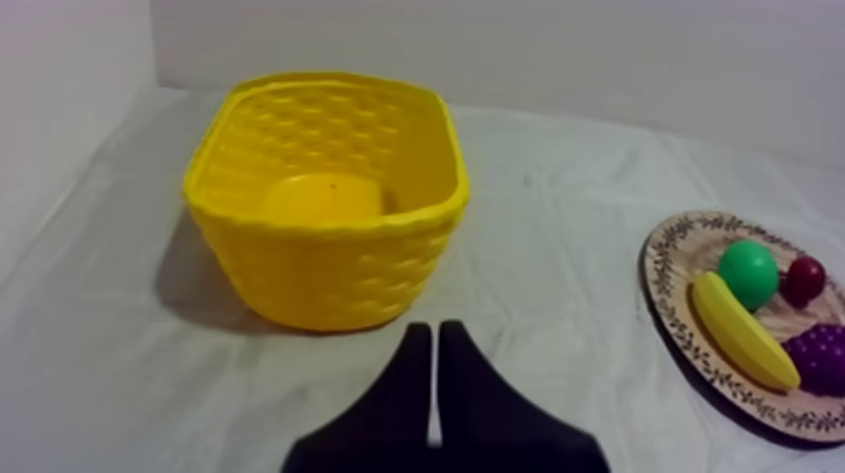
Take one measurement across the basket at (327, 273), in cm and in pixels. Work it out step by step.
True size ~ 17.2 cm
Edges: (187, 201), (465, 201)
Size in pixels = 465 - 187 = 278 px
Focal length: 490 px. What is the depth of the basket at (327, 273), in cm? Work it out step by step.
Depth = focal length * true size / size in pixels = 490 * 17.2 / 278 = 30.3 cm
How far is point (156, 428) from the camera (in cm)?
26.8
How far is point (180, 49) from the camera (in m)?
0.609
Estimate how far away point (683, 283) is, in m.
0.426
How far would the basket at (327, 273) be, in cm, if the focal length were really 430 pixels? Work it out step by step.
Depth = focal length * true size / size in pixels = 430 * 17.2 / 278 = 26.6 cm
